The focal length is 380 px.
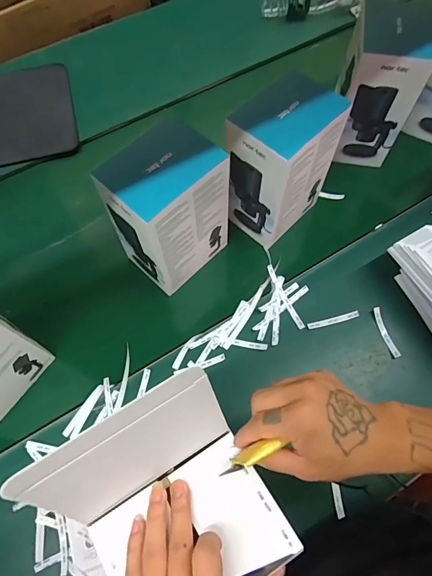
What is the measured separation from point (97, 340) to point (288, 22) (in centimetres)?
95.3

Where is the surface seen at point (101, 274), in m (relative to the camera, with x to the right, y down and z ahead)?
(-0.229, -0.026, 0.760)

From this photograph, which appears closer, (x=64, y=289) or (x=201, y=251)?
(x=201, y=251)

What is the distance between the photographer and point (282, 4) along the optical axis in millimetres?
956

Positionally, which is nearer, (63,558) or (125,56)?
(63,558)

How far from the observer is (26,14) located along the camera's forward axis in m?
0.944

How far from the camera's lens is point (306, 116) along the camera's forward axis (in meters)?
0.531

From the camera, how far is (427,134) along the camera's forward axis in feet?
2.650

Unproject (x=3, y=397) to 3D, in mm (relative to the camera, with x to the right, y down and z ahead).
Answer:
(-317, 163, 566)

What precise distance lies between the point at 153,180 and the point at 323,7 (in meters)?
0.830

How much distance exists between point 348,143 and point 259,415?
615 millimetres

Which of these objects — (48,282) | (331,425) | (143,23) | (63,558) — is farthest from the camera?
(143,23)

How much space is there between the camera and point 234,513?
0.330 m

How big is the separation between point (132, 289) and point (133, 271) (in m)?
0.038

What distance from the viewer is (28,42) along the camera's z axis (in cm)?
98.8

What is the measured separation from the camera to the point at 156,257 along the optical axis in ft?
1.838

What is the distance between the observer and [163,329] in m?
0.807

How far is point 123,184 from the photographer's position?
1.587ft

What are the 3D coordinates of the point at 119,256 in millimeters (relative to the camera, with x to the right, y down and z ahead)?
(-196, -64, 765)

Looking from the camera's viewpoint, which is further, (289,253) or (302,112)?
(289,253)

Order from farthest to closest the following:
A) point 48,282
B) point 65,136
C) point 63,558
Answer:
point 65,136, point 48,282, point 63,558

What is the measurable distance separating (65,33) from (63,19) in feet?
0.103

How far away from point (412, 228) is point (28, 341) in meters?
0.639
